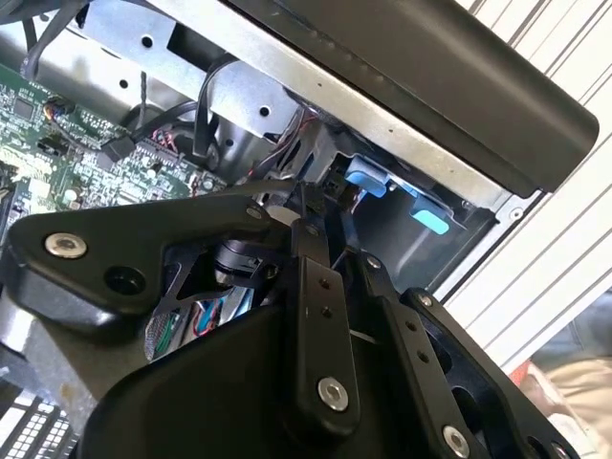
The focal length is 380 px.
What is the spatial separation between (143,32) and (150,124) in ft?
0.296

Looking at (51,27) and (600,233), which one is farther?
(600,233)

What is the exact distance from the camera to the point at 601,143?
30.8 centimetres

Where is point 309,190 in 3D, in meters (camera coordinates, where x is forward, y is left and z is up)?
(0.146, -0.002, 0.015)

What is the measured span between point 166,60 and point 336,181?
0.331 ft

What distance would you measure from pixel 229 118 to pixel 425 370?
154mm

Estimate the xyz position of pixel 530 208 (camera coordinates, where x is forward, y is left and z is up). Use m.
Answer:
(0.142, -0.086, 0.008)

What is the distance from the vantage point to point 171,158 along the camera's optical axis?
272mm

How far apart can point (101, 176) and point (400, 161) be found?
0.233 meters

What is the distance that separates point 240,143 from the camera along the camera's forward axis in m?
0.287

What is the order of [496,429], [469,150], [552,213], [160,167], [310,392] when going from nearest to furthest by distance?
[310,392]
[496,429]
[469,150]
[160,167]
[552,213]

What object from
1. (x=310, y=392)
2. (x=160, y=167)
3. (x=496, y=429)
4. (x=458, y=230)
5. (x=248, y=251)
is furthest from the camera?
(x=160, y=167)

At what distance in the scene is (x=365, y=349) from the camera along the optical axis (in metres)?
0.088

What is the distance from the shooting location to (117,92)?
0.266 meters

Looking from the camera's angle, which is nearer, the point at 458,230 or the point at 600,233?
the point at 458,230

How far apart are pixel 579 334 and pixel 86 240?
74.8 centimetres

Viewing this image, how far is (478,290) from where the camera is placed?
0.373 meters

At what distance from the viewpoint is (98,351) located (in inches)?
2.51

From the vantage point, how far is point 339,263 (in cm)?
12.8

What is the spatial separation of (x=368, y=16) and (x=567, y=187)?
302 millimetres

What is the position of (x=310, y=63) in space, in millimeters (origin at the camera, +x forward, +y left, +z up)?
(115, -2, 51)

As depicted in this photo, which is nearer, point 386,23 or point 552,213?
point 386,23

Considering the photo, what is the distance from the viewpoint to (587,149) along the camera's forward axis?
0.132 meters
